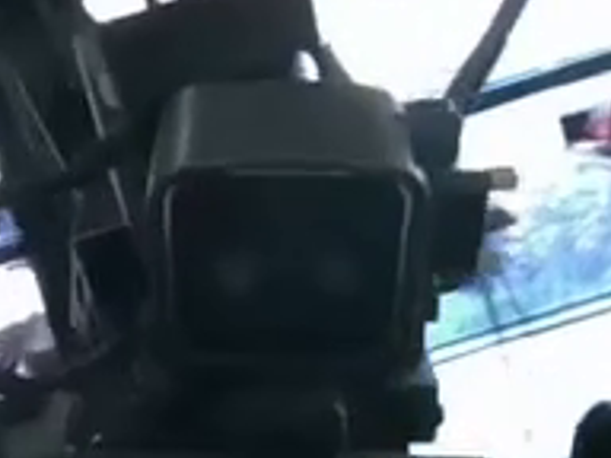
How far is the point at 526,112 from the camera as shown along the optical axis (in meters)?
3.544

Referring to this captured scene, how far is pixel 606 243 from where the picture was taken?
11.303 ft

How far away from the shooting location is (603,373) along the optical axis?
3.182 metres

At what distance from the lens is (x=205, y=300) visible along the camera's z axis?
0.646 feet

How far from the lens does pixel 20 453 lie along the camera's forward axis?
20.2 cm

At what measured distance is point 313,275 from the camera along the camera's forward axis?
19.8cm
